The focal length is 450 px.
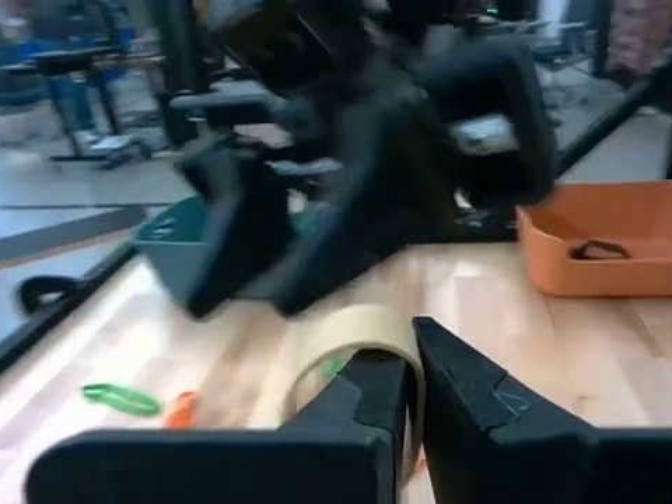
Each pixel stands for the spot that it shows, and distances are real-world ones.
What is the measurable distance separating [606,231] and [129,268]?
0.627 meters

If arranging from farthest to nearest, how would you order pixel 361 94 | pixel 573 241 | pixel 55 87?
pixel 55 87 > pixel 573 241 > pixel 361 94

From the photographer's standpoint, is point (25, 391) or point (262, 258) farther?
point (25, 391)

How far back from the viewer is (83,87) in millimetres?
4242

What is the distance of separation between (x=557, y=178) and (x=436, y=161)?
0.044 metres

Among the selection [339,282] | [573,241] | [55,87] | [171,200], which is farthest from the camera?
[55,87]

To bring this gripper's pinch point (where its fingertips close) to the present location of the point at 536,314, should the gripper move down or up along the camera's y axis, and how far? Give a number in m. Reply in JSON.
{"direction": "down", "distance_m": 0.043}

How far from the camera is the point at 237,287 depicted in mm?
194

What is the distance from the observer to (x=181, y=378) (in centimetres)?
43.1

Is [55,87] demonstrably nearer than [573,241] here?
No

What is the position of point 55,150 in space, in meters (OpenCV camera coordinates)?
(-2.721, -0.988, 4.594)

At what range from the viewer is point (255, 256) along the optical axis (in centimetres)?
20.6

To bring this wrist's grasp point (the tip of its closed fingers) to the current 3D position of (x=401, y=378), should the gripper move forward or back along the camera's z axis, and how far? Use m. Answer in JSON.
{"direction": "back", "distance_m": 0.035}

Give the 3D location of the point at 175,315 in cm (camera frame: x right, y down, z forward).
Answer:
(-18.0, 7.2, 52.5)

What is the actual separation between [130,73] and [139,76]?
103 mm

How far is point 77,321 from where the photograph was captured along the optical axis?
536mm

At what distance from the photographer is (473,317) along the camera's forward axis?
456mm

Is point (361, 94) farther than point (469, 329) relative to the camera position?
No

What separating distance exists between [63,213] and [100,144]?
4.231ft

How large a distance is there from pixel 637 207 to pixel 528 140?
0.481m

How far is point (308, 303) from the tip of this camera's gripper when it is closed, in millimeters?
49

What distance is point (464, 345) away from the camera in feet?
0.284

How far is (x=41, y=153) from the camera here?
4.759 metres

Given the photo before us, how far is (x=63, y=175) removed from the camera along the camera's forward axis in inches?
163.07

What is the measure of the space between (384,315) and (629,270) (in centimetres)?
43.3

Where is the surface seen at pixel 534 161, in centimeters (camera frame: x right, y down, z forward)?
(6.9, -3.1, 15.3)

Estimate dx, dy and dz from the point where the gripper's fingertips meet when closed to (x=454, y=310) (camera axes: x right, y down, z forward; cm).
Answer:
(10.7, 4.1, 36.1)
